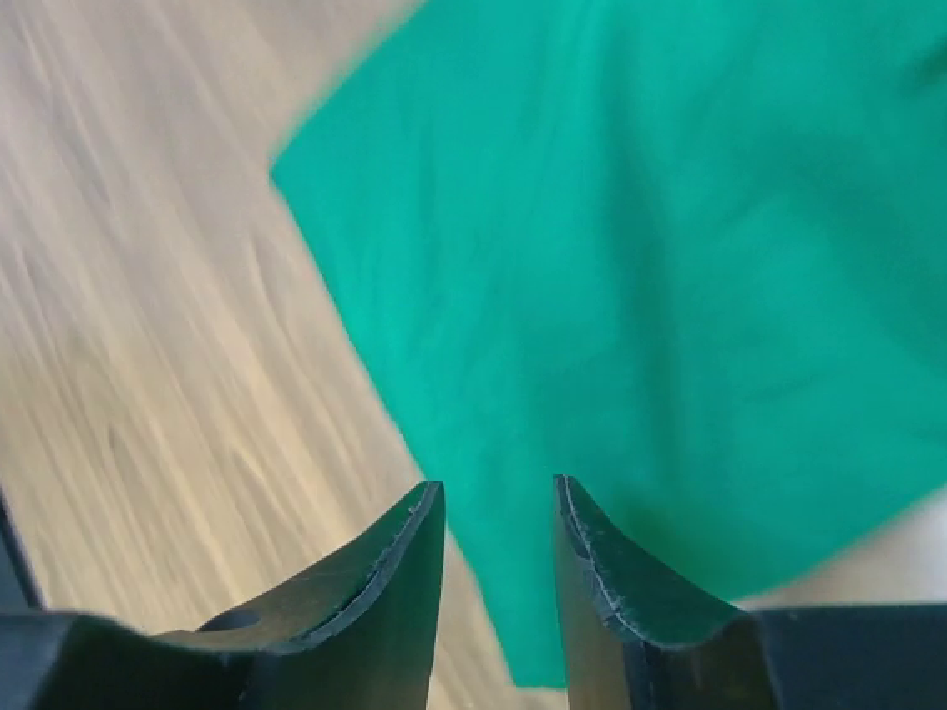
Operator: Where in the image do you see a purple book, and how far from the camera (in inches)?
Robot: purple book not found
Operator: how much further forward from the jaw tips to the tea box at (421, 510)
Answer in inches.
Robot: not in frame
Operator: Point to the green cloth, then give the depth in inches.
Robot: (700, 284), 7.5 inches
